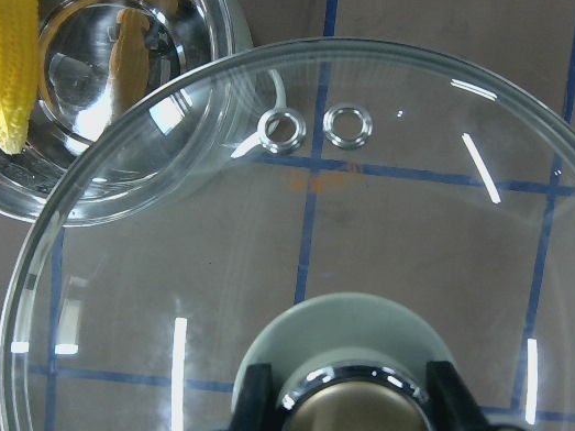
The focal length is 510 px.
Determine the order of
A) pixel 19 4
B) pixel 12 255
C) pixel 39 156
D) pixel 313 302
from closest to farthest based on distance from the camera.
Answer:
pixel 313 302 → pixel 19 4 → pixel 39 156 → pixel 12 255

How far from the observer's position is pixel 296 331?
15.4cm

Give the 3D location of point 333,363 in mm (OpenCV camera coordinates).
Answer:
(12, 39, 136)

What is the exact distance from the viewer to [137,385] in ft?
0.738

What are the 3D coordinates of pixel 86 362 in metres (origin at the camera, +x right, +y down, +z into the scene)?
(-0.082, 0.060, 0.215)

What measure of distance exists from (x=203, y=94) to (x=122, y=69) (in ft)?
0.911

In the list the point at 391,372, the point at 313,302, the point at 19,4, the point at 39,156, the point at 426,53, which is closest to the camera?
the point at 391,372

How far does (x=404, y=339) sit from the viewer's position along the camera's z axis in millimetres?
151

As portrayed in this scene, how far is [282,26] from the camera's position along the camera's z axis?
0.470 metres

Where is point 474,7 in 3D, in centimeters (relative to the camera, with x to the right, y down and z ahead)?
(17.5, -19.5, 46.0)

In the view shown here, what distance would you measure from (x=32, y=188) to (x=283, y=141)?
25.8 centimetres

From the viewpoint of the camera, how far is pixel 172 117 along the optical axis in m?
0.203

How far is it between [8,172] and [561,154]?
37.9 centimetres

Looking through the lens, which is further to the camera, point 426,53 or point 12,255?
point 12,255

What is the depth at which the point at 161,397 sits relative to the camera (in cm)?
22.8

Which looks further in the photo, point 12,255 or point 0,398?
point 12,255

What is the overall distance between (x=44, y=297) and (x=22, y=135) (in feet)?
0.684

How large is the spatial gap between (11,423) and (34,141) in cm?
30.3

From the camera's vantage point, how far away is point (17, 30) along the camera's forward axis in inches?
12.80

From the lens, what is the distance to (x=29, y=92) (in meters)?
0.351

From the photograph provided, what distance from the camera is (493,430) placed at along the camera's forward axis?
11.2cm

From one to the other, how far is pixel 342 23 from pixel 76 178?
0.340 m

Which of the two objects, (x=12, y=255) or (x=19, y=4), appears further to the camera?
(x=12, y=255)
